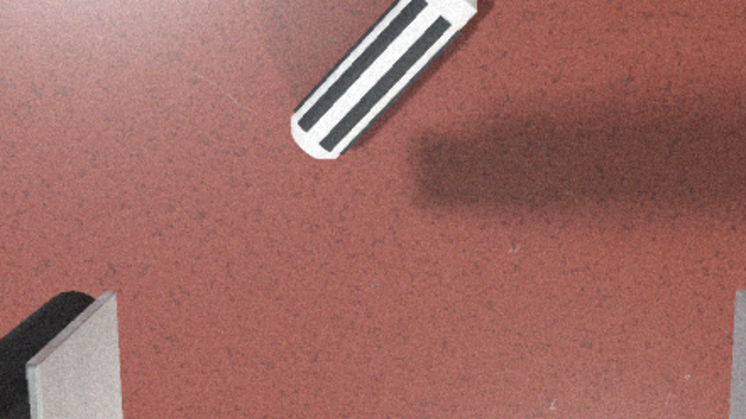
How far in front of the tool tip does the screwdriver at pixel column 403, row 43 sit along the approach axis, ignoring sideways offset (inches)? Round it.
4 inches

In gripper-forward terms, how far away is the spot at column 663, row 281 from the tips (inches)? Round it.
5 inches

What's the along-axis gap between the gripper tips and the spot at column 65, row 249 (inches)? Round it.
5 inches

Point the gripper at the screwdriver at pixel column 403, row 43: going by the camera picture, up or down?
up

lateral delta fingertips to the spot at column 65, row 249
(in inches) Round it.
4 inches left

